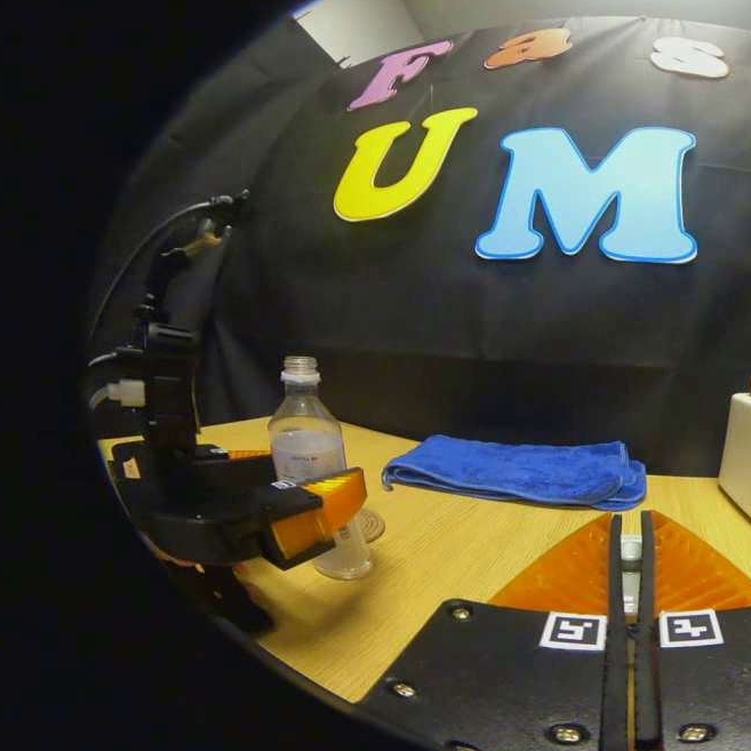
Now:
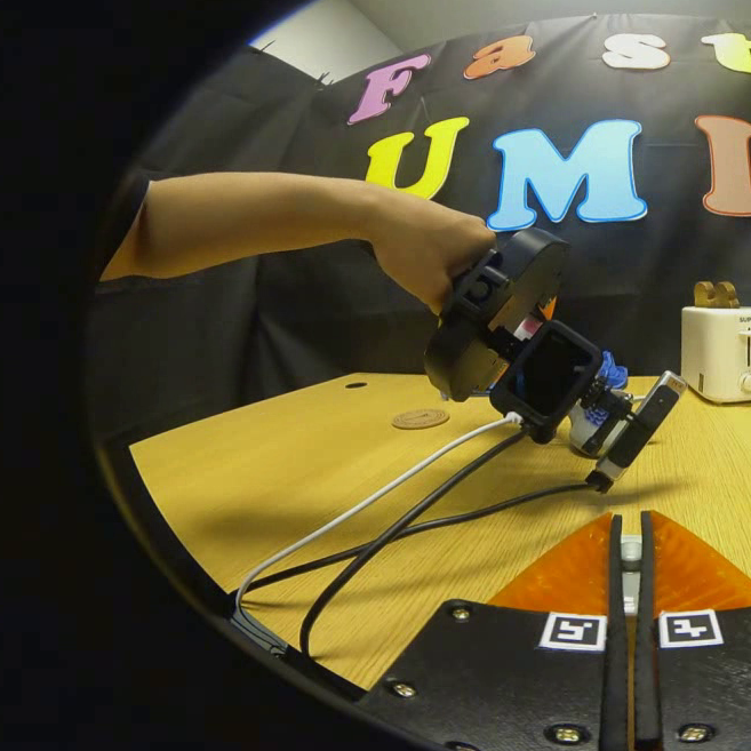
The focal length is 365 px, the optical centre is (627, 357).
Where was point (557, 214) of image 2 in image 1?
[572, 243]
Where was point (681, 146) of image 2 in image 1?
[743, 172]
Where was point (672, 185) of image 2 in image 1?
[728, 222]
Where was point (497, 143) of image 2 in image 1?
[506, 141]
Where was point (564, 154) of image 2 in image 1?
[590, 164]
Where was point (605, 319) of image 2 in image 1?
[622, 397]
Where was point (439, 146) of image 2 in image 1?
[435, 140]
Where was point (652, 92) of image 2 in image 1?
[707, 102]
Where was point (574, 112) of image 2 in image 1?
[610, 114]
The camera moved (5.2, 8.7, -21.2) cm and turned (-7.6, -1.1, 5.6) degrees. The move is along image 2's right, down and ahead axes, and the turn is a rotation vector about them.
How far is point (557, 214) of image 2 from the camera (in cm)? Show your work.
In image 1: (572, 243)
Lens distortion: too large to triangulate
Depth ~ 72.7 cm
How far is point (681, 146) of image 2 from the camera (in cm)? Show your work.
In image 1: (743, 172)
Lens distortion: too large to triangulate
Depth ~ 70.8 cm
